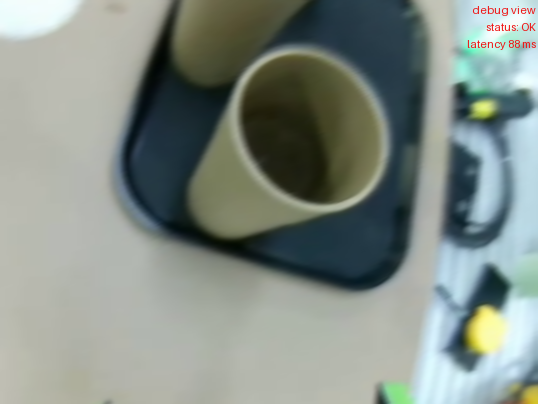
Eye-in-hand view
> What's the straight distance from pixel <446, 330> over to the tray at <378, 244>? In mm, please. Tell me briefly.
Roughly 273 mm.
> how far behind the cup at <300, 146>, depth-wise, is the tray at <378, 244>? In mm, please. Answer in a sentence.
The gap is 80 mm.
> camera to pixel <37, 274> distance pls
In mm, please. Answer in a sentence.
It's 314 mm away.
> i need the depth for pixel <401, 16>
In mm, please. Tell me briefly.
Depth: 495 mm.
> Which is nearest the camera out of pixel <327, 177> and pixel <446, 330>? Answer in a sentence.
Pixel <327, 177> is in front.
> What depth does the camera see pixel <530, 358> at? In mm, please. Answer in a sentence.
I'd say 665 mm.
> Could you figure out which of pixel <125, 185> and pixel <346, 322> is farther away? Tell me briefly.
Looks like pixel <346, 322>.
